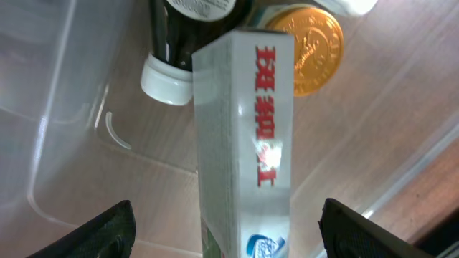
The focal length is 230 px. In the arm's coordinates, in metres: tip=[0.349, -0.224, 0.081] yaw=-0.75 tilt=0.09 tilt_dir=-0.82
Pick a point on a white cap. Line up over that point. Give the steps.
White cap: pixel (166, 81)
Going straight down, the gripper lands at: (228, 211)
Offset right in the image ≈ -0.028 m
Offset up in the image ≈ 0.041 m
Image right, in the arm's axes = (cos(yaw), sin(yaw)) = (cos(-0.75), sin(-0.75)) = (0.732, -0.682)
Image up, in the arm's axes = (-sin(yaw), cos(yaw)) = (0.682, 0.732)
Move = offset right × image right + offset up × image up = -0.028 × (0.732, -0.682) + 0.041 × (0.682, 0.732) = (0.007, 0.049) m
Goal = tip + move = (0.349, -0.224) + (0.007, 0.049) = (0.356, -0.175) m
Distance to move = √(0.007² + 0.049²) = 0.049 m
Lined up before moving (within 0.02 m)? 0.049 ≥ 0.02, so no
